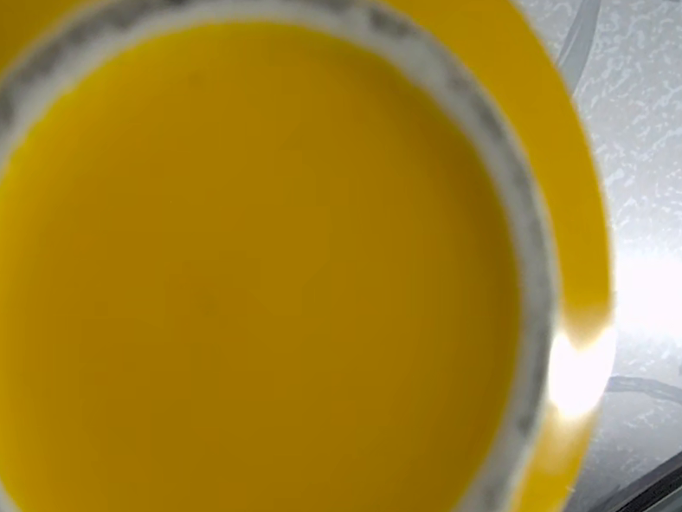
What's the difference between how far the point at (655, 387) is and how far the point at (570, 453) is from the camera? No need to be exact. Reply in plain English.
The depth of the point at (655, 387) minus the depth of the point at (570, 453) comes out to 0.83m.
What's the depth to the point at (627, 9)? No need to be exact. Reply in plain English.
The depth of the point at (627, 9) is 0.81m.
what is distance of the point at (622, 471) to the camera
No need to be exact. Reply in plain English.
The point at (622, 471) appears at a camera distance of 0.90m.
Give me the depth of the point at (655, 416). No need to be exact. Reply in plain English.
The point at (655, 416) appears at a camera distance of 0.90m.
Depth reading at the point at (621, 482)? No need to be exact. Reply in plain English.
From the viewpoint of this photo, the point at (621, 482) is 0.90m away.
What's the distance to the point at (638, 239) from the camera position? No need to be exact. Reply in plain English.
Looking through the camera, the point at (638, 239) is about 0.86m away.
